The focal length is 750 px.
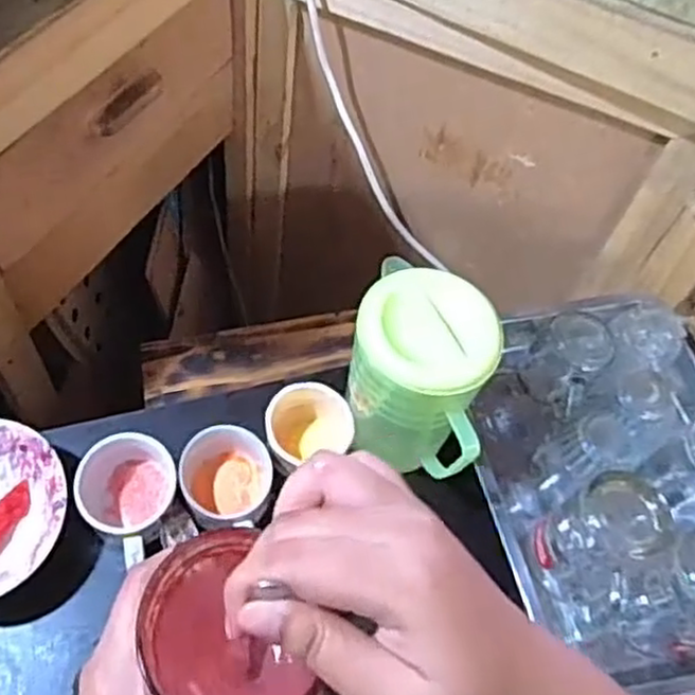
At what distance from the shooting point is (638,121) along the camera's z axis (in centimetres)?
75.1

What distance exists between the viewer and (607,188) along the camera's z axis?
0.835 m

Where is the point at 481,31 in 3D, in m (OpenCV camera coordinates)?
(0.130, -0.314, 0.734)

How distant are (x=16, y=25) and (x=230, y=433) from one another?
40.3cm

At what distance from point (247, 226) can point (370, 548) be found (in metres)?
0.982

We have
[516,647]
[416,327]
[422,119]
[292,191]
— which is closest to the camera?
[516,647]

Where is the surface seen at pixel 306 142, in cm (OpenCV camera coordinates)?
(-5.7, -27.9, 99.3)

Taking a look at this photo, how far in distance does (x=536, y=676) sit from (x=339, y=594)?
8.0cm

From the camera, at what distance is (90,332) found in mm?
998

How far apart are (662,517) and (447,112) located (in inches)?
18.83

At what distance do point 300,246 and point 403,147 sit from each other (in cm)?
30.9

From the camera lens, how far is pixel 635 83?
0.697m

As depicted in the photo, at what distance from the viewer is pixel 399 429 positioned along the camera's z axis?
2.158 ft

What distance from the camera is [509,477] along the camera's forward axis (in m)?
0.762

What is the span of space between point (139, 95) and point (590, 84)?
0.445 metres

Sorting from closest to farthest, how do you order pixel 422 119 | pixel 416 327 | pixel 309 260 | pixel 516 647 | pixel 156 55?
pixel 516 647
pixel 416 327
pixel 156 55
pixel 422 119
pixel 309 260

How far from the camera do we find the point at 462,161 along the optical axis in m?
0.908

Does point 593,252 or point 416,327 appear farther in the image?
point 593,252

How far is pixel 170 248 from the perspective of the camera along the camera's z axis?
1.003m

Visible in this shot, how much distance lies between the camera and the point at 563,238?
0.912 meters

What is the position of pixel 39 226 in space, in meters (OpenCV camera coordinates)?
(-0.324, -0.128, 0.745)

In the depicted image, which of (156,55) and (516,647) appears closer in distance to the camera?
(516,647)

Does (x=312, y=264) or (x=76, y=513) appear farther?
(x=312, y=264)
